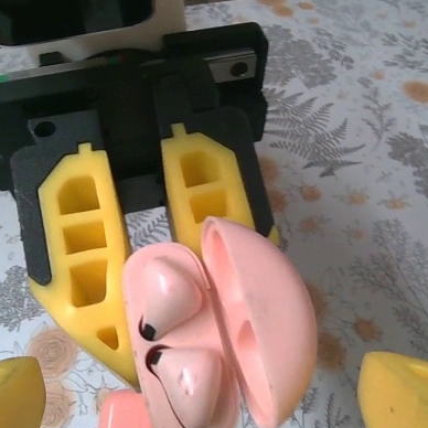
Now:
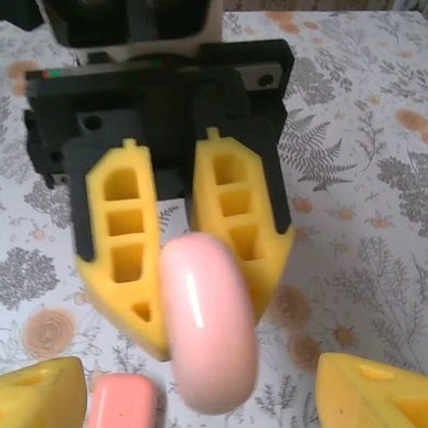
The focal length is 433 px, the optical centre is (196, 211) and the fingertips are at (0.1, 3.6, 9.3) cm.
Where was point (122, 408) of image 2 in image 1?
[130, 427]
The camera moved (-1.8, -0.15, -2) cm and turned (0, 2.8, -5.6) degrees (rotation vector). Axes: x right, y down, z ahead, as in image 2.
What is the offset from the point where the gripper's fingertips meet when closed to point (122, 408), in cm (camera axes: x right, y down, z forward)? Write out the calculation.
Same point in image 1: (130, 427)
Lens distortion: small
With the camera's turn undone = (130, 427) rotated by (0, -2.8, 5.6) degrees = (87, 421)
Shift in x = 87 − 122 = -35 px
Pixels from centre = 87 − 196 = -109 px
Depth = (focal length × move right − pixels from centre × move ahead) ÷ shift = (433 × (-1.8) − (-109) × (-2)) ÷ (-35) = (-779.4 − 218) ÷ (-35) = -997.4 ÷ (-35) = 28.5 cm
Right of the camera = (x − centre x) × depth ÷ focal length = (122 − 196) × 28.5 ÷ 433 = -4.9 cm
Down from the camera = (y − centre y) × depth ÷ focal length = (408 − 211) × 28.5 ÷ 433 = 13.0 cm
From the fingertips = (right, down, depth) − fingertips = (-4.9, 13.0, 28.5) − (0.1, 3.6, 9.3) = (-5.0, 9.4, 19.2) cm
Between the fingers? no
